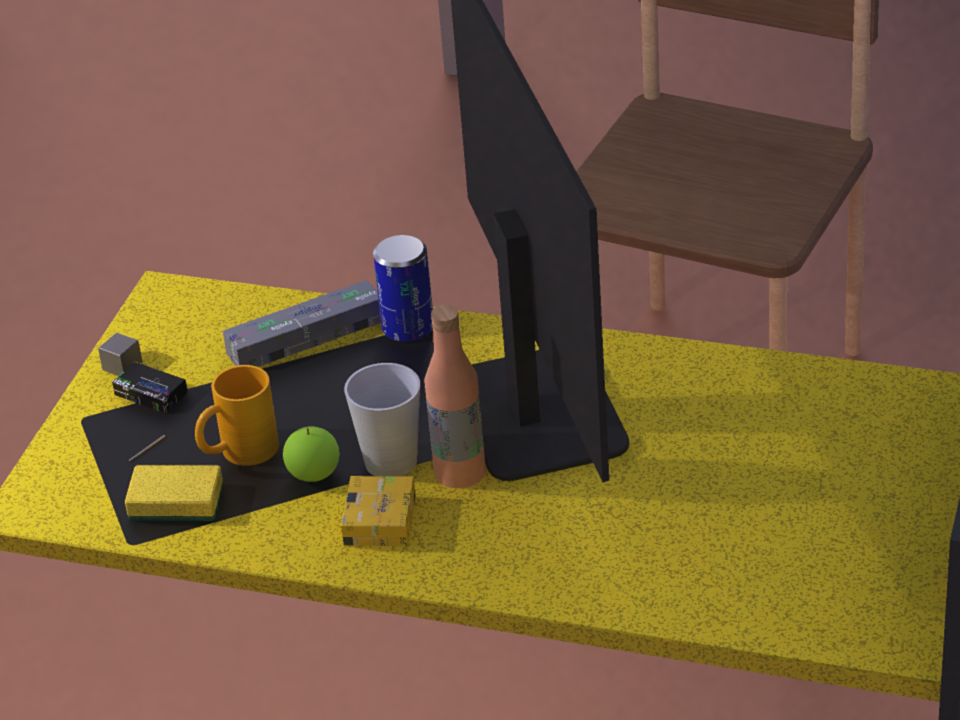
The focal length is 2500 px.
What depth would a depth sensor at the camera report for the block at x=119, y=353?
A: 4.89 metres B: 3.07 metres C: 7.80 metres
B: 3.07 metres
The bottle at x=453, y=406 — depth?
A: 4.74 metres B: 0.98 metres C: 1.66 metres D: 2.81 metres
D: 2.81 metres
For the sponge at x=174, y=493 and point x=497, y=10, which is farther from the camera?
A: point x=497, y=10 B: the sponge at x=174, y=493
A: point x=497, y=10
